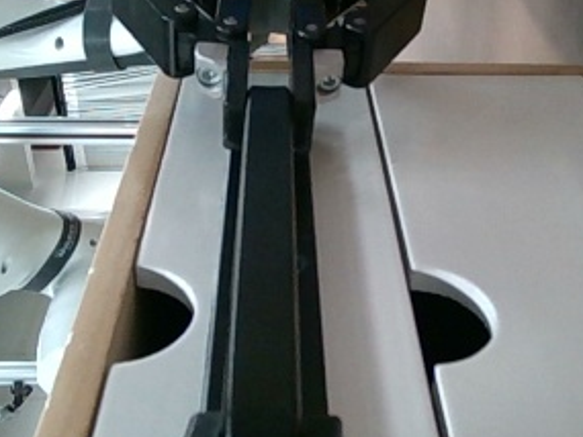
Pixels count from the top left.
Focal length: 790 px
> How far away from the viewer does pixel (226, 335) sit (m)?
Pixel (226, 335) sits about 0.194 metres away.
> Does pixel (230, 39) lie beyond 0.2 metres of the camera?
Yes
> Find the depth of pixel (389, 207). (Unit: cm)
About 25.8 centimetres from the camera.
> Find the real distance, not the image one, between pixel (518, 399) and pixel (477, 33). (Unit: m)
Somewhere around 0.450 metres.
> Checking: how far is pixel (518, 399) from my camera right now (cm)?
I'd say 19.1 centimetres.
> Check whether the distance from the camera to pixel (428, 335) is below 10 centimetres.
No
